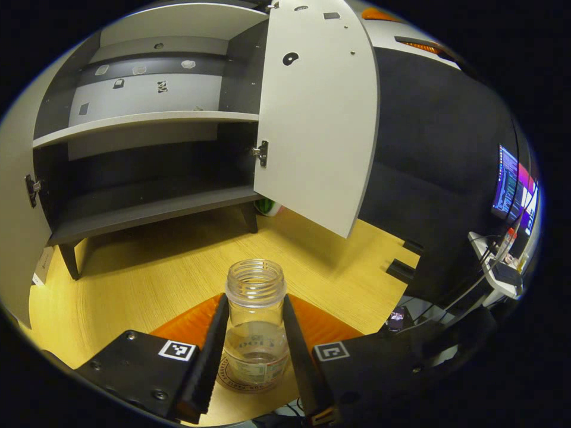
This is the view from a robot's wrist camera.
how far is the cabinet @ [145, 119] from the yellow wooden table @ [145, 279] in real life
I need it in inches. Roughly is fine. 13 in
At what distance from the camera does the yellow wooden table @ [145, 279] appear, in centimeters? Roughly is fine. 27 cm
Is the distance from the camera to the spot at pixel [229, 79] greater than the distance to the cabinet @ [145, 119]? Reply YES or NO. YES
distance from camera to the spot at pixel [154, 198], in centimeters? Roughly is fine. 31 cm
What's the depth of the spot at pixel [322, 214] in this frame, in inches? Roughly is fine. 12 in
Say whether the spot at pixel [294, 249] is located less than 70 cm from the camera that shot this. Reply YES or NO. YES
